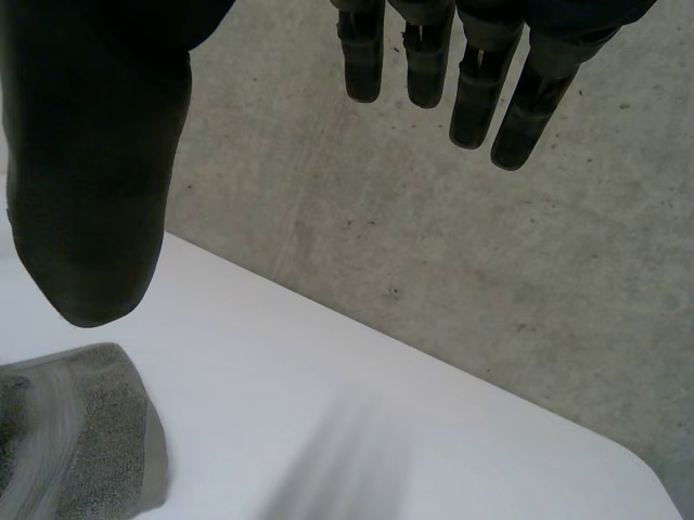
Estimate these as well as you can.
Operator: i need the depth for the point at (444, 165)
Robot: approx. 0.645 m
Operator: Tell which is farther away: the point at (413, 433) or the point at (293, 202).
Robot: the point at (293, 202)
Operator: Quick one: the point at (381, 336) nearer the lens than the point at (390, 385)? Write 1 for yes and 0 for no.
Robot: 0
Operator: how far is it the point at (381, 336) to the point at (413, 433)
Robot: approx. 0.191 m
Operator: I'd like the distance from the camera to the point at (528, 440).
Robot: approx. 0.594 m
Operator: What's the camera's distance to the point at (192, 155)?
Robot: approx. 0.770 m
